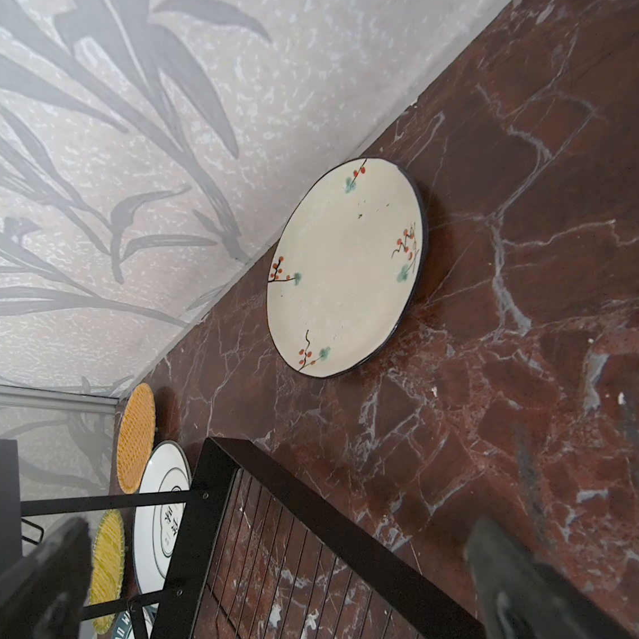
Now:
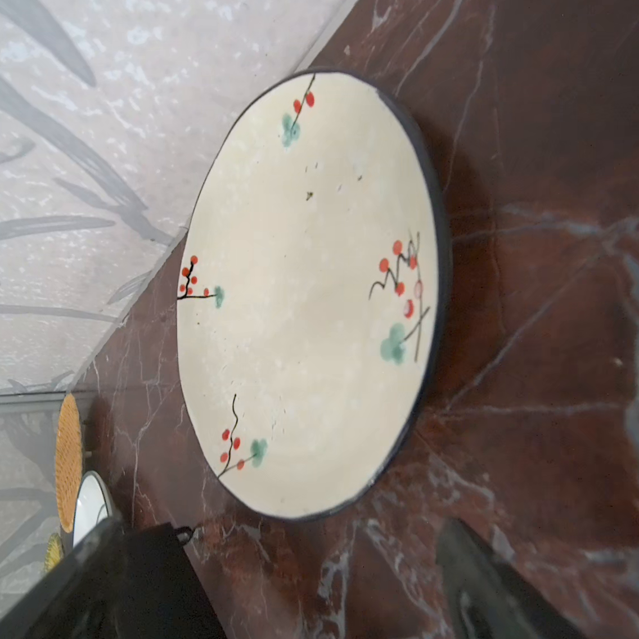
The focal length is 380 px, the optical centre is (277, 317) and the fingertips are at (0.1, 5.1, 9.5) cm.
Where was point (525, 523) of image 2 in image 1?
[459, 338]
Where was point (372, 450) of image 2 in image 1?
[392, 319]
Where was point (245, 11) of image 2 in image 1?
[326, 127]
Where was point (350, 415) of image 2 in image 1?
[380, 313]
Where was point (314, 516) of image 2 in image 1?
[361, 361]
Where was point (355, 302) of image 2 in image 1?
[384, 261]
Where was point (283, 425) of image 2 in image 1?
[341, 334]
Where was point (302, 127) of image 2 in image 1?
[357, 183]
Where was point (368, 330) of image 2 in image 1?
[391, 272]
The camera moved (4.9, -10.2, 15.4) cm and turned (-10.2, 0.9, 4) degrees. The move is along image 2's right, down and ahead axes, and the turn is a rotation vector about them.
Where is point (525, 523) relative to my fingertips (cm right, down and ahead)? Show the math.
In image 1: (459, 338)
Lens distortion: small
Corrected for the turn = (459, 338) rotated by (10.2, -0.9, -4) degrees = (452, 258)
Parallax in y = 258 - 523 = -265 px
Pixels from centre = 258 - 317 = -59 px
Depth = (focal length * move down - pixels from centre * move ahead) / parallax = (380 * (-10.2) - (-59) * 15.4) / (-265) = (-3876 - (-908.6)) / (-265) = -2967.4 / (-265) = 11.2 cm
Right of the camera ≈ 7.3 cm
Down from the camera ≈ 5.7 cm
From the fingertips = (right, down, depth) - fingertips = (7.3, 5.7, 11.2) - (0.1, 5.1, 9.5) = (7.2, 0.6, 1.7) cm
Between the fingers? no
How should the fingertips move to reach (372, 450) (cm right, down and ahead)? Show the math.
In image 1: (392, 319)
Lens distortion: small
Corrected for the turn = (392, 319) rotated by (10.2, -0.9, -4) degrees = (385, 243)
Parallax in y = 243 - 450 = -207 px
Pixels from centre = 243 - 317 = -74 px
Depth = (focal length * move down - pixels from centre * move ahead) / parallax = (380 * (-10.2) - (-74) * 15.4) / (-207) = (-3876 - (-1139.6)) / (-207) = -2736.4 / (-207) = 13.2 cm
Right of the camera ≈ 3.3 cm
Down from the camera ≈ 4.3 cm
From the fingertips = (right, down, depth) - fingertips = (3.3, 4.3, 13.2) - (0.1, 5.1, 9.5) = (3.2, -0.8, 3.7) cm
Between the fingers? no
